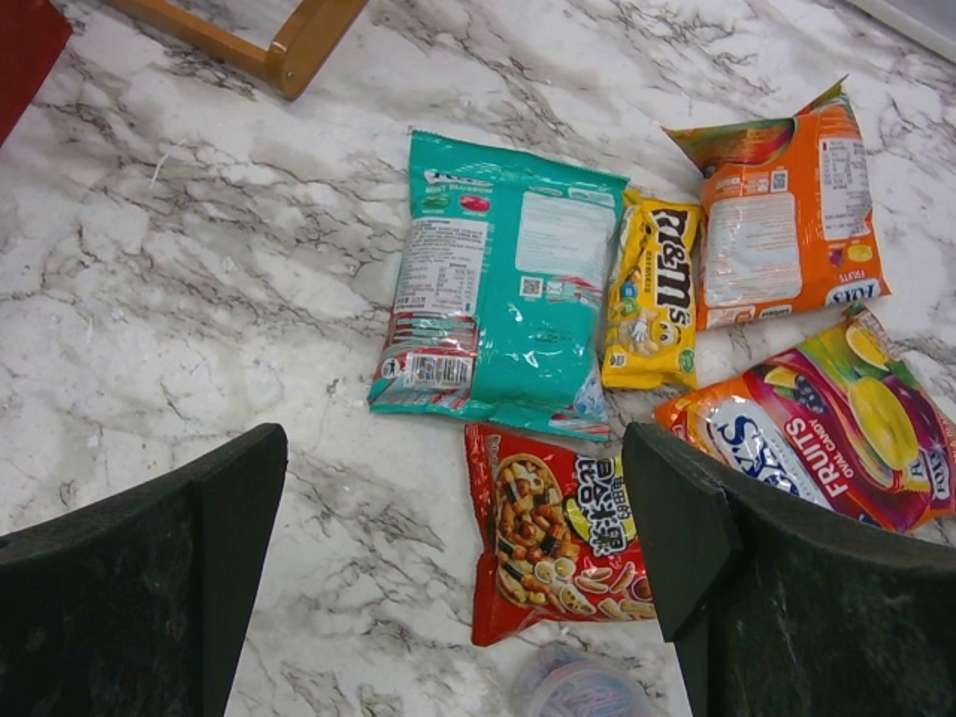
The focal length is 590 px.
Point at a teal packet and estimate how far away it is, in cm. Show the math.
Position in the image: (499, 292)
Edge pixels: (401, 272), (603, 297)
Size in the image = √((603 - 401)² + (297 - 272)²) = 204 px
Real size ≈ 11.6 cm
Depth = focal length × real size / size in the image = 590 × 11.6 / 204 = 33.5 cm
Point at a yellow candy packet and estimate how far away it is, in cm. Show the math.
Position in the image: (652, 314)
Edge pixels: (611, 289), (693, 290)
Size in the image = √((693 - 611)² + (290 - 289)²) = 82 px
Real size ≈ 5.1 cm
Depth = focal length × real size / size in the image = 590 × 5.1 / 82 = 36.7 cm
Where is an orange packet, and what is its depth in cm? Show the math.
Position in the image: (792, 247)
Edge pixels: (760, 120), (794, 311)
Size in the image = √((794 - 760)² + (311 - 120)²) = 194 px
Real size ≈ 11.4 cm
Depth = focal length × real size / size in the image = 590 × 11.4 / 194 = 34.7 cm
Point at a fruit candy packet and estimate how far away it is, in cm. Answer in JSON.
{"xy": [828, 421], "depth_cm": 32.6}
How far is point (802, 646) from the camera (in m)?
0.07
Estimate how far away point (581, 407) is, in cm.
32.0
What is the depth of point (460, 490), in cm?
33.0
